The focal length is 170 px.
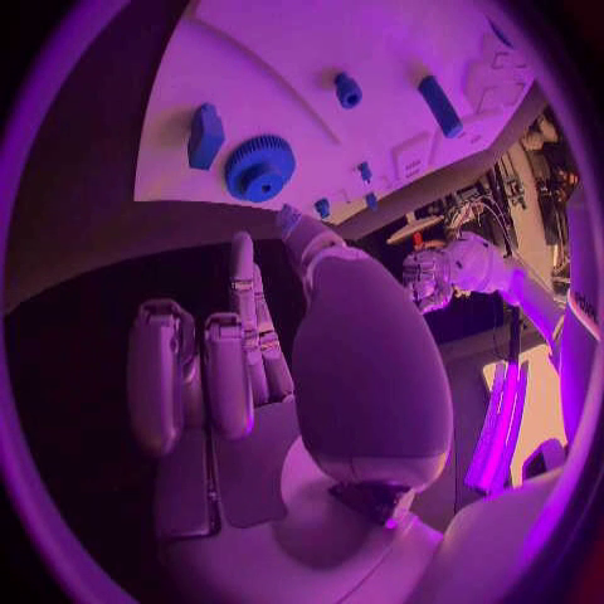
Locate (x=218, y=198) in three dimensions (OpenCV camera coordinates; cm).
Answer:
(-7.8, -8.1, 14.6)

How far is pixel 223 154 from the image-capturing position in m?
0.100

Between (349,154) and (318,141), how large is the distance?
0.049 meters

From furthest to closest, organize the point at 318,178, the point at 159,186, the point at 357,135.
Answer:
the point at 318,178 → the point at 357,135 → the point at 159,186

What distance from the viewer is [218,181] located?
0.126 m

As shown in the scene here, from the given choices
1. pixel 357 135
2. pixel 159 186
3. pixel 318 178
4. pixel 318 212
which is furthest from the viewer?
pixel 318 212

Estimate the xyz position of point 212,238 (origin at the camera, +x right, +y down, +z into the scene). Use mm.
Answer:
(-126, -74, 227)

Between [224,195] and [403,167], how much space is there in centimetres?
24.8

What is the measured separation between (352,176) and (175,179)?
0.209 meters

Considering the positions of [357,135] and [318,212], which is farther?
[318,212]

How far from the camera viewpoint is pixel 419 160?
180 mm

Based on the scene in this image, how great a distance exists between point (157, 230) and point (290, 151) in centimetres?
15.5

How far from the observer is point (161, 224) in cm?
14.0

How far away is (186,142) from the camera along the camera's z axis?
7.6 centimetres

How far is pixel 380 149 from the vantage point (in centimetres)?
15.5

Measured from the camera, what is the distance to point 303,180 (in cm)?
17.7

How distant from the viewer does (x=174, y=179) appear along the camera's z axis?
9.6cm

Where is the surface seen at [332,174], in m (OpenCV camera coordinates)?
(0.044, -0.124, 0.184)

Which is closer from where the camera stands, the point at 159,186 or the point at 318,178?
the point at 159,186

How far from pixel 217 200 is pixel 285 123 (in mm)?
91

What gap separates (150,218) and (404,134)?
277 mm

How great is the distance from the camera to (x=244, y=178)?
116mm
